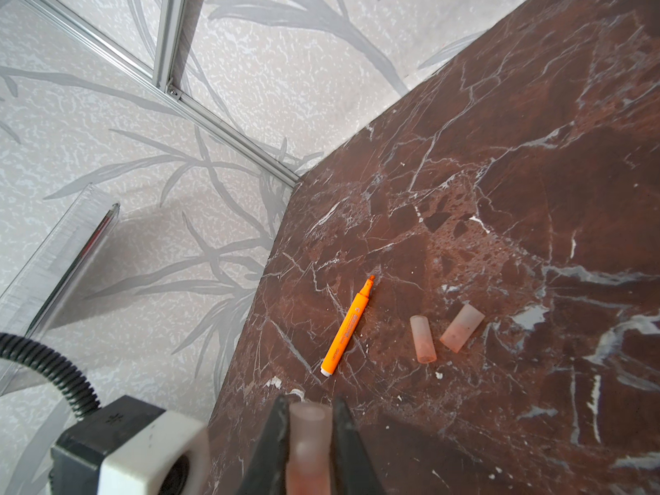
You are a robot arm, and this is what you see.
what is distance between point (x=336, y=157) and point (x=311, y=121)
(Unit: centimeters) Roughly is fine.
11cm
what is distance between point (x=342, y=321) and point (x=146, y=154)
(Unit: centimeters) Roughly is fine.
59cm
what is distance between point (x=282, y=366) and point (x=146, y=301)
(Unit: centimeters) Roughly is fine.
36cm
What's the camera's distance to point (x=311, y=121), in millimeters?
647mm
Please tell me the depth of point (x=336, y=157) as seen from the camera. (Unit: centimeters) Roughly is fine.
62cm
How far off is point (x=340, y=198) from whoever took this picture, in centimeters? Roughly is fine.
52cm
